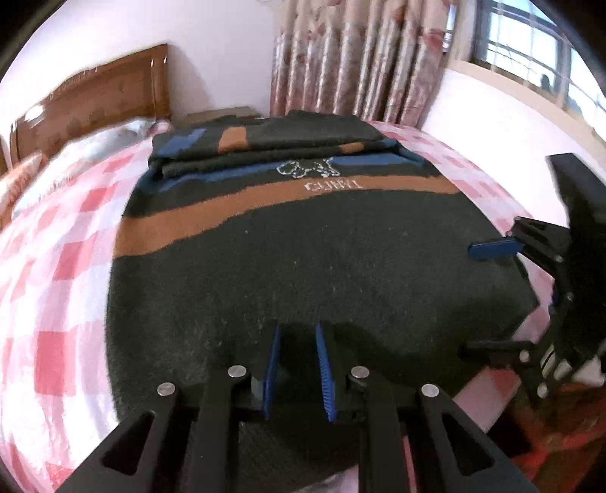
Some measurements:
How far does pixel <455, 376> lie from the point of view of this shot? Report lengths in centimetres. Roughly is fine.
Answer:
12 centimetres
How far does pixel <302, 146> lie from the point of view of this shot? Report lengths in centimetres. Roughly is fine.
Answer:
28 centimetres
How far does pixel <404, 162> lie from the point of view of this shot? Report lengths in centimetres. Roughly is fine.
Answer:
32 centimetres
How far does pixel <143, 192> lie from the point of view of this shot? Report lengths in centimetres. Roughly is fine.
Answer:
21 centimetres
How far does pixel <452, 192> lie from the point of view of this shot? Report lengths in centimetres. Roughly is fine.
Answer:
28 centimetres
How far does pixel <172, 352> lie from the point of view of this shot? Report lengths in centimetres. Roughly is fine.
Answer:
12 centimetres
